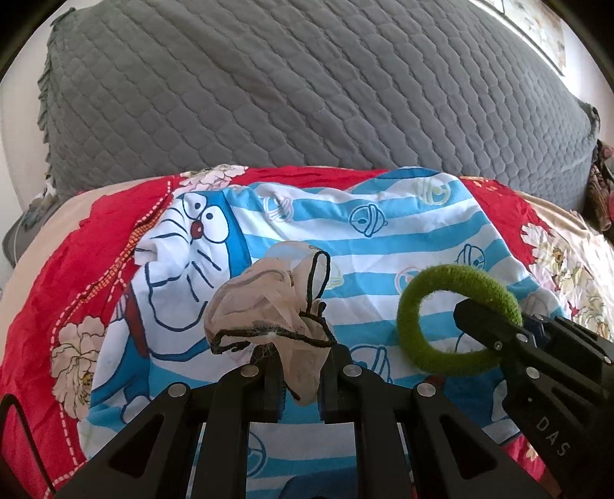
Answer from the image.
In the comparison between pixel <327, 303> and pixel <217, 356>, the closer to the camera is pixel <217, 356>.
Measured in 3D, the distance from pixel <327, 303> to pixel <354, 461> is 11.2 centimetres.
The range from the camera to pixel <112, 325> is 10.3 centimetres.
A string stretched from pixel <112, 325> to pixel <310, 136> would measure 40.4 centimetres.
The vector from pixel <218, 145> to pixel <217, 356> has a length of 37.5 centimetres.
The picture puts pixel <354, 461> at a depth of 9.3 centimetres.
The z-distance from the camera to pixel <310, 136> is 38.3 centimetres.
